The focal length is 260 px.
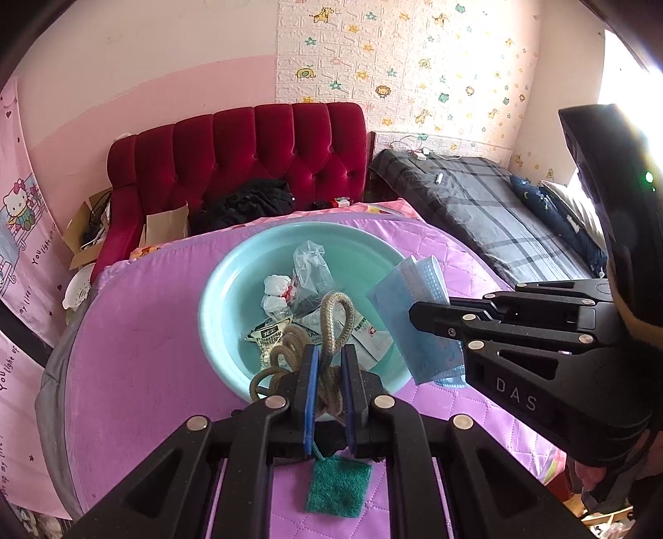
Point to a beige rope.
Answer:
(336, 328)

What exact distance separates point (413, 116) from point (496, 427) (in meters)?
1.582

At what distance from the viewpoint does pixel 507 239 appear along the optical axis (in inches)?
36.37

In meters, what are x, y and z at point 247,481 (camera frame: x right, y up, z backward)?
(-0.019, -0.047, -0.046)

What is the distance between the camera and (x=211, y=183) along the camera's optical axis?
3.170ft

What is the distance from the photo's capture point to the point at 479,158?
1.497 meters

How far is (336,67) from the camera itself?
0.902 metres

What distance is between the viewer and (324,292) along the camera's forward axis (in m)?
0.336

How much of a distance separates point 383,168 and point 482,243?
0.720 m

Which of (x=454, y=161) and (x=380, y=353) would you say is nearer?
(x=380, y=353)

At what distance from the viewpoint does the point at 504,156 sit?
63.21 inches

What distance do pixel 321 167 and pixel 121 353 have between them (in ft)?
3.604

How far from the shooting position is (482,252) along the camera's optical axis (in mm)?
843

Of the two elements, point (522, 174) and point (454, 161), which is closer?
point (454, 161)

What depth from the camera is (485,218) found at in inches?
39.55

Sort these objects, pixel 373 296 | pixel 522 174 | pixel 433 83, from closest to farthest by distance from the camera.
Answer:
pixel 373 296 → pixel 433 83 → pixel 522 174

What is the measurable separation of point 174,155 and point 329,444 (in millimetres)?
1150

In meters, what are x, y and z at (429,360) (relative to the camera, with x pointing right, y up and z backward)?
(0.070, -0.050, -0.158)
